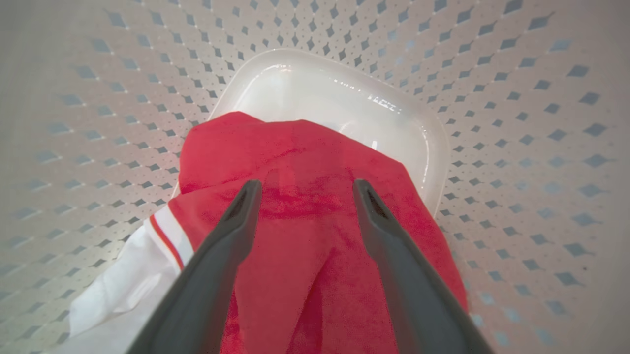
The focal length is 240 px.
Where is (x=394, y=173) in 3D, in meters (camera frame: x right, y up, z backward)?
(0.055, -0.003, -0.163)

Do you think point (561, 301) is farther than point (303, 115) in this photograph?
No

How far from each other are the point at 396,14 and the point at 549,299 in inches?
5.55

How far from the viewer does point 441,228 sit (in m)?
0.160

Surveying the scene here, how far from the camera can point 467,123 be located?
144 millimetres

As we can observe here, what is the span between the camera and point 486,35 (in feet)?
0.336

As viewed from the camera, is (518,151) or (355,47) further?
(355,47)

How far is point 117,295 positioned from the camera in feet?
0.462

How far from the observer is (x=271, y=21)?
146mm

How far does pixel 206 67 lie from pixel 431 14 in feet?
0.435

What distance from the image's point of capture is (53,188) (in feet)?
0.345

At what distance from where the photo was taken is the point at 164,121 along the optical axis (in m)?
0.151

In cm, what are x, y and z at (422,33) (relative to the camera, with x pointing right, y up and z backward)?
(5.5, 6.9, -12.0)

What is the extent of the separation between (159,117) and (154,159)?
2.9 centimetres

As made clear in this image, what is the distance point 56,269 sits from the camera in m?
0.117

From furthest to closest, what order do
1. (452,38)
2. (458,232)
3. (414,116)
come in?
(414,116) → (458,232) → (452,38)

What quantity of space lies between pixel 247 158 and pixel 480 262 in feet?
0.501

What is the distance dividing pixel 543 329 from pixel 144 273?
0.682ft

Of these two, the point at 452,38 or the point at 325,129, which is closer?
the point at 452,38

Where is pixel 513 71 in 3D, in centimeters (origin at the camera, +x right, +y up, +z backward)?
(9.1, 4.5, -10.6)

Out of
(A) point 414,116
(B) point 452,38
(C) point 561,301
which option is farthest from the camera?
(A) point 414,116

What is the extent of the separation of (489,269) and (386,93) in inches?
4.89

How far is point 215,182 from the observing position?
0.169 metres
